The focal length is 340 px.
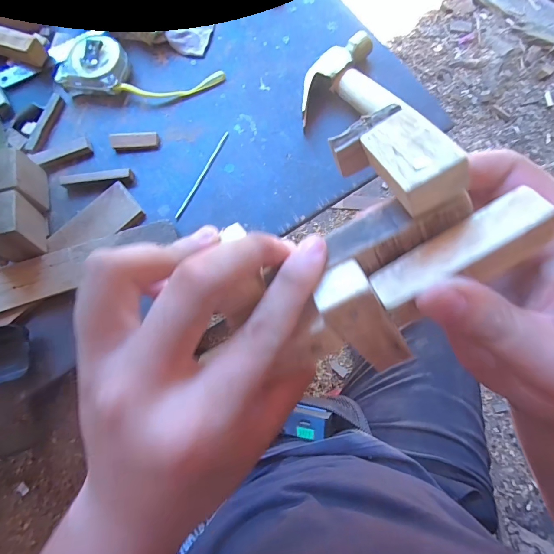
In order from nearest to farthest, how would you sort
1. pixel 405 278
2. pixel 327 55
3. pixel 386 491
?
pixel 405 278
pixel 386 491
pixel 327 55

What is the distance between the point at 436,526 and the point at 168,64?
54.1 cm

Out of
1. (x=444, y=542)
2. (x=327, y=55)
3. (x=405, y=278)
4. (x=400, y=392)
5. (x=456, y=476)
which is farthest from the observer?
(x=400, y=392)

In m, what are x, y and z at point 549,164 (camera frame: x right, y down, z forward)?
(0.931, -0.383, 1.171)

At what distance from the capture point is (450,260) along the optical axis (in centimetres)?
12.9

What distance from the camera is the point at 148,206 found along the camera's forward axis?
0.371 meters

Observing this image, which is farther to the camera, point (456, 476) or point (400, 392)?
point (400, 392)

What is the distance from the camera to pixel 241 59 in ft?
1.335

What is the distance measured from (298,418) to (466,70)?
1405 millimetres

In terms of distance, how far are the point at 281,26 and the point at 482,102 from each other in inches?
44.89

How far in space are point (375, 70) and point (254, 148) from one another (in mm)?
166

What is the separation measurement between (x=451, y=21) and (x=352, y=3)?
405 millimetres

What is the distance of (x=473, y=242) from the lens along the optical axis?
0.128 m

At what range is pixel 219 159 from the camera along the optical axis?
38.1 centimetres

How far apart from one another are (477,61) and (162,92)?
134.1 centimetres

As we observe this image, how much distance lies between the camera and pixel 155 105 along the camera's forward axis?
400 mm

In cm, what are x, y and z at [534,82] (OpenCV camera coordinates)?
(93.5, -70.7, 124.5)

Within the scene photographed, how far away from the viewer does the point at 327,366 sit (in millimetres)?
1009

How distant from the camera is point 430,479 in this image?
411 mm

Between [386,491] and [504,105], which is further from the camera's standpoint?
[504,105]

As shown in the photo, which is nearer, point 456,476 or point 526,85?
point 456,476

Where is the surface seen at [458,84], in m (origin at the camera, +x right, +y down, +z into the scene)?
(0.661, -0.699, 1.245)

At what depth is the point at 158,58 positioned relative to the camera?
417 millimetres
